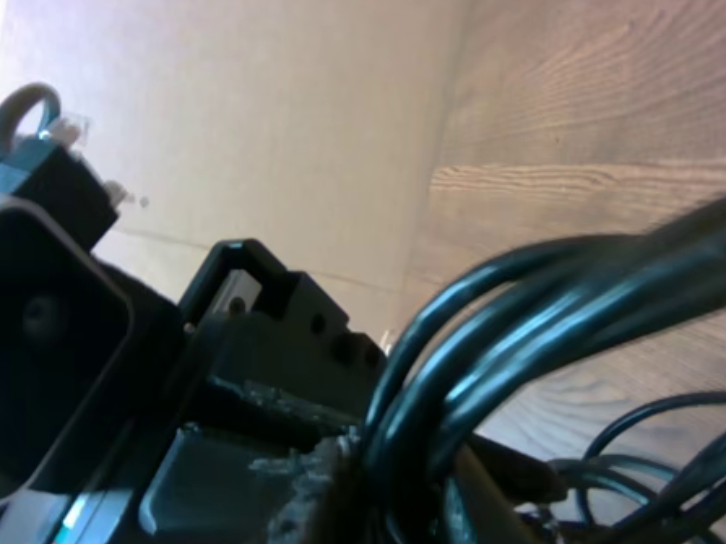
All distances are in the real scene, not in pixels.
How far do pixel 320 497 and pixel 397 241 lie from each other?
86.1 centimetres

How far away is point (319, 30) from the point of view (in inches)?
33.95

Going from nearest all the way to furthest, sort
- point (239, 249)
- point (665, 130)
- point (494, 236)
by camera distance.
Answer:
point (239, 249) < point (665, 130) < point (494, 236)

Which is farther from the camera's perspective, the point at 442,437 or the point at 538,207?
the point at 538,207

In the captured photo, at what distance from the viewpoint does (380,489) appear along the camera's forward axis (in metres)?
0.085

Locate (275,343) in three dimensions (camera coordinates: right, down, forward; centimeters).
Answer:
(-2.1, 1.7, 12.9)

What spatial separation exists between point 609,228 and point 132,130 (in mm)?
719

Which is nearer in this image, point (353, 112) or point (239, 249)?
point (239, 249)

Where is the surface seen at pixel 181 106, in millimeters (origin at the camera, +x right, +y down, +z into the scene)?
(-279, -256, 841)

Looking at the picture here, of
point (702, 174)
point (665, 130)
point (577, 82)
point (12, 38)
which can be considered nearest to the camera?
point (702, 174)

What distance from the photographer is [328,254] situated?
0.908 metres

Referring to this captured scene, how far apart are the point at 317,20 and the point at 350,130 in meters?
0.181

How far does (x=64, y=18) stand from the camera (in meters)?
0.800

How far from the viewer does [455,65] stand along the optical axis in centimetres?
90.3

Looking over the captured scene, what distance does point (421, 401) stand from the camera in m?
0.083

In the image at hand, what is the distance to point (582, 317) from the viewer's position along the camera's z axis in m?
0.072

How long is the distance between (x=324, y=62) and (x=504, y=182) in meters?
0.422

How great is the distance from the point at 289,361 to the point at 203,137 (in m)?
0.796

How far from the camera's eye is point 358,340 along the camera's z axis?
6.85 inches

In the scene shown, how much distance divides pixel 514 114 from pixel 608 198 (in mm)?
250

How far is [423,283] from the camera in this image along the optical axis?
0.830 meters

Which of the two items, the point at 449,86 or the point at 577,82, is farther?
the point at 449,86

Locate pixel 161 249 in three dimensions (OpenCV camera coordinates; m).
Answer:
(-0.315, -0.036, 0.861)
